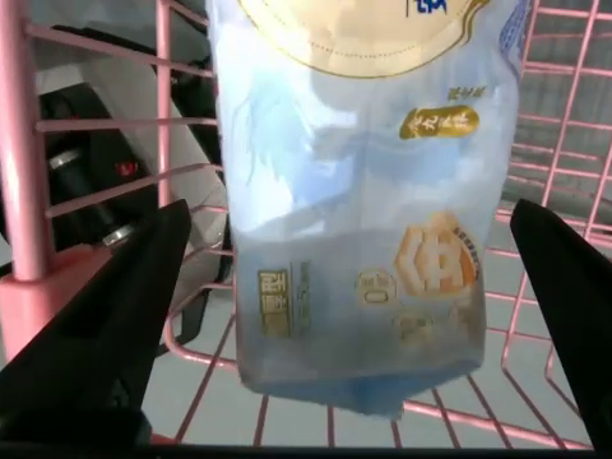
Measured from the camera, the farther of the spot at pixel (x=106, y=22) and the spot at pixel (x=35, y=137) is the spot at pixel (x=106, y=22).
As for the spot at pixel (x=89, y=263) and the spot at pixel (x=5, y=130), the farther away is the spot at pixel (x=89, y=263).
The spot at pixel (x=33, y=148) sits 4.0 inches from the camera.
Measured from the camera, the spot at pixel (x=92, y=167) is 26.9 inches away.
